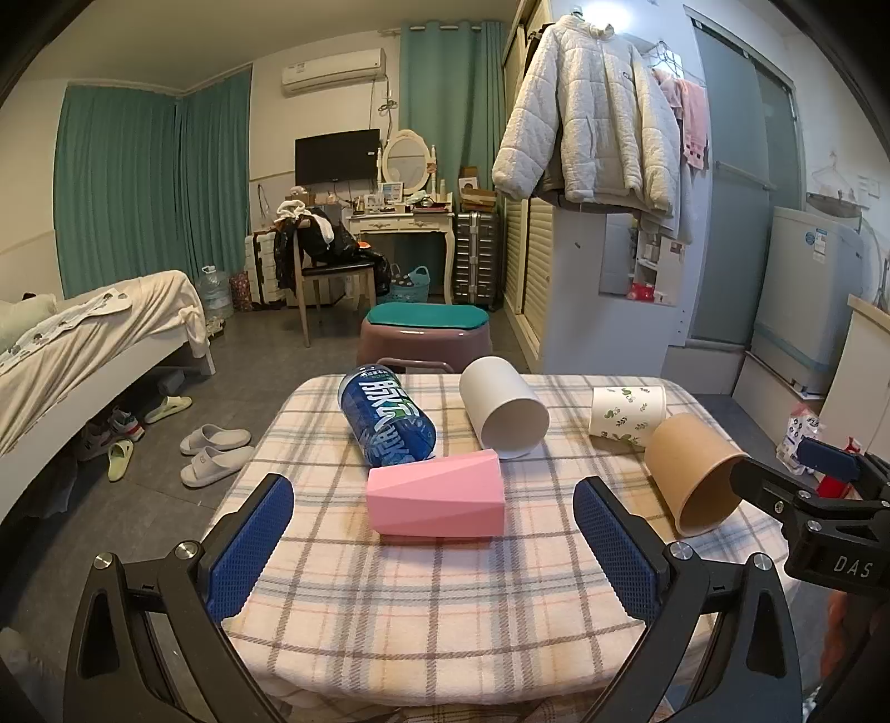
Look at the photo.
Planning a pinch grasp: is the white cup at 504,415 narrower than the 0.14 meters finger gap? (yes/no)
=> yes
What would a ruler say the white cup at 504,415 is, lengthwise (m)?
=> 0.112 meters
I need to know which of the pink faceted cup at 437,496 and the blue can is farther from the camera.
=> the blue can
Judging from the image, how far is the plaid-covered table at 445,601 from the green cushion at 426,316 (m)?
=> 0.729 meters
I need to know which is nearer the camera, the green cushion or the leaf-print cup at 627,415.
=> the leaf-print cup
